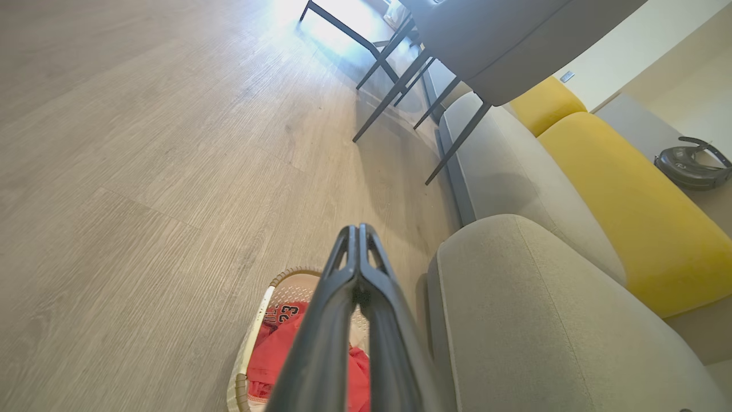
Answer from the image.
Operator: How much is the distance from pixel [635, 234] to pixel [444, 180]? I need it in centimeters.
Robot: 85.1 centimeters
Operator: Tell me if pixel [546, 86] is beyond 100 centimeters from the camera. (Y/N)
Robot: Y
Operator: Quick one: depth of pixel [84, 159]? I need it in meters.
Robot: 0.499 meters
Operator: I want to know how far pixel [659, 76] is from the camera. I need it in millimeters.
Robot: 1849 millimeters
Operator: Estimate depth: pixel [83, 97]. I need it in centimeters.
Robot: 57.1 centimeters
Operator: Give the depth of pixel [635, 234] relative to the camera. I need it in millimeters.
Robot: 1165 millimeters
